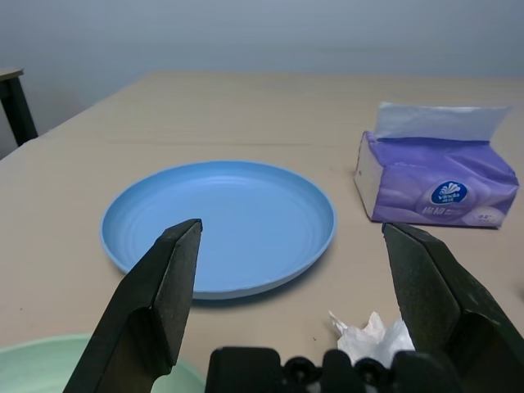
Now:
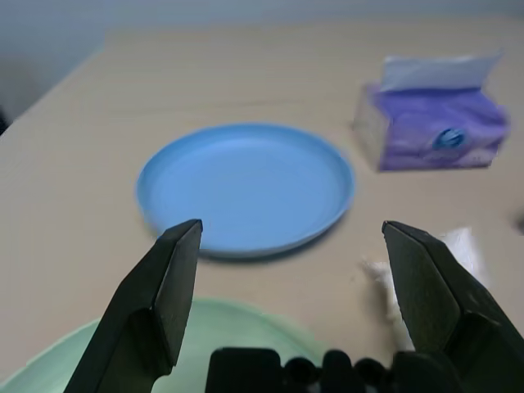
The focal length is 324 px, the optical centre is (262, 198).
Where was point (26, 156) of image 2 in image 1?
[23, 173]
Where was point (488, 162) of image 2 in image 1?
[497, 223]
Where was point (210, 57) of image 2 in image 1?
[229, 100]
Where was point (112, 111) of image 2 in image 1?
[119, 140]
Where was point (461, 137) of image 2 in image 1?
[464, 191]
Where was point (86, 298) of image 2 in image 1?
[14, 322]
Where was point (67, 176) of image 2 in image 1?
[52, 195]
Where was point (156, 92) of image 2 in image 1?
[167, 127]
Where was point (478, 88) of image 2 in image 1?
[486, 141]
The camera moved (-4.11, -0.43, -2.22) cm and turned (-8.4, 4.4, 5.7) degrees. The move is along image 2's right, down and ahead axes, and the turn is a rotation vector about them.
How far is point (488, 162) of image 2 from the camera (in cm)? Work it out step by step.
Same point in image 1: (497, 223)
Lens distortion: small
Corrected for the turn = (497, 223) rotated by (8.4, -4.4, -5.7) degrees = (461, 154)
Parallax in x = 461 − 488 = -27 px
Pixels from centre = 461 − 262 = 199 px
Depth = (focal length × move right − pixels from centre × move ahead) ÷ parallax = (324 × (-4.11) − 199 × (-2.22)) ÷ (-27) = (-1331.64 − (-441.78)) ÷ (-27) = -889.86 ÷ (-27) = 33.0 cm
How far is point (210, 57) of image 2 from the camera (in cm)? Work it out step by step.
Same point in image 1: (229, 100)
Lens distortion: small
Corrected for the turn = (229, 100) rotated by (8.4, -4.4, -5.7) degrees = (188, 49)
Parallax in x = 188 − 210 = -22 px
Pixels from centre = 188 − 262 = -74 px
Depth = (focal length × move right − pixels from centre × move ahead) ÷ parallax = (324 × (-4.11) − (-74) × (-2.22)) ÷ (-22) = (-1331.64 − 164.28) ÷ (-22) = -1495.92 ÷ (-22) = 68.0 cm
